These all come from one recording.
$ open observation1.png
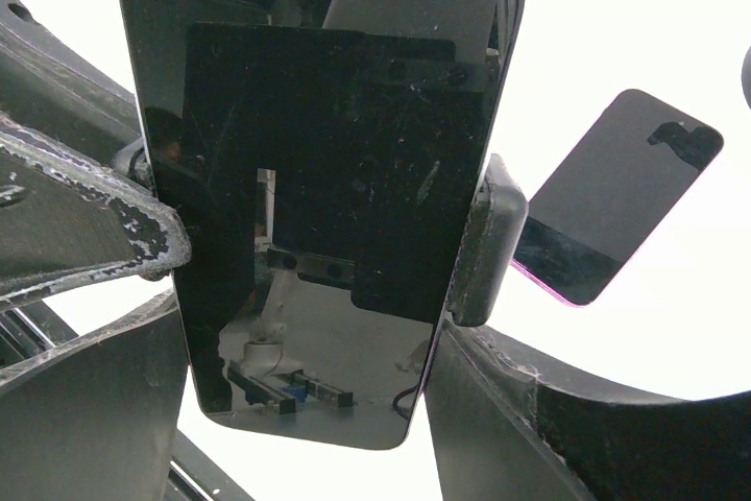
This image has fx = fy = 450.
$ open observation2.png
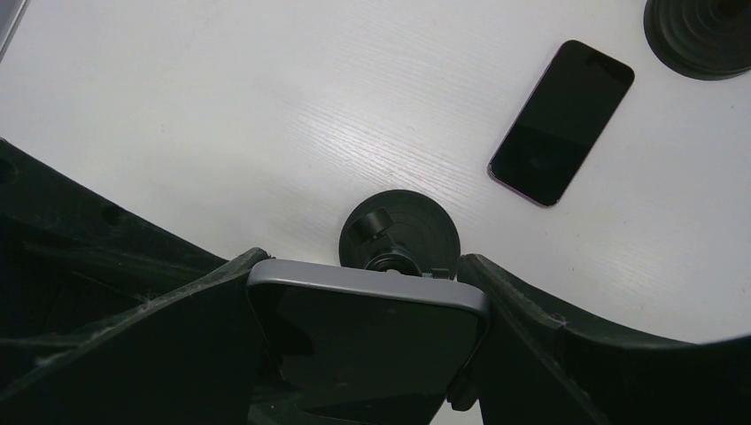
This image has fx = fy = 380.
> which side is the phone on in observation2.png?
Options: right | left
right
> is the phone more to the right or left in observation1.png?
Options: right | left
right
